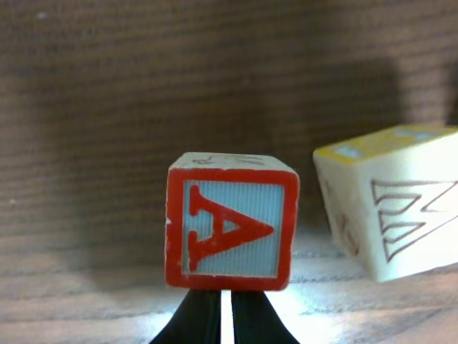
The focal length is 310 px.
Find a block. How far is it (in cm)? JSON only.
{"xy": [231, 190], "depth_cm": 6.7}
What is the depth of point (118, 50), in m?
0.093
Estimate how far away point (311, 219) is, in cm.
10.2
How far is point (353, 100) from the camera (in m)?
0.096
